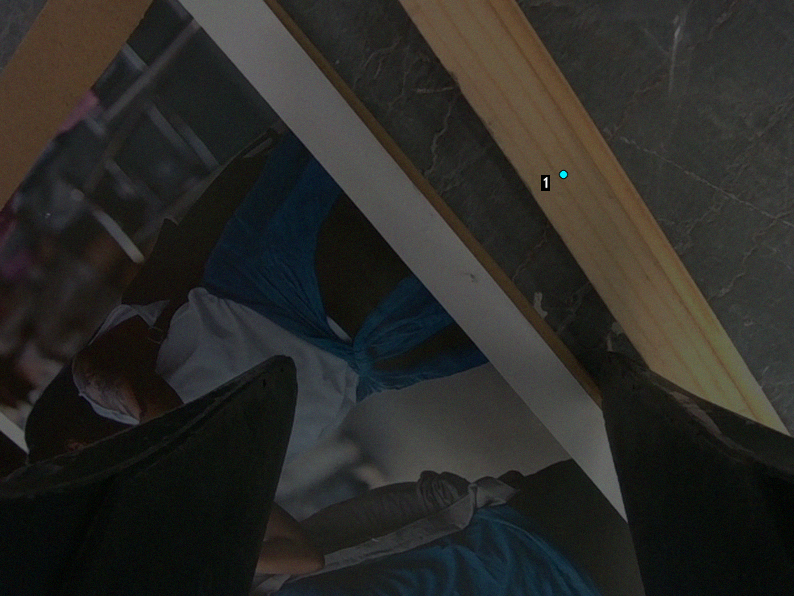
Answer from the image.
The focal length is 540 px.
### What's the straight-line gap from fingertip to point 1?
approx 0.062 meters

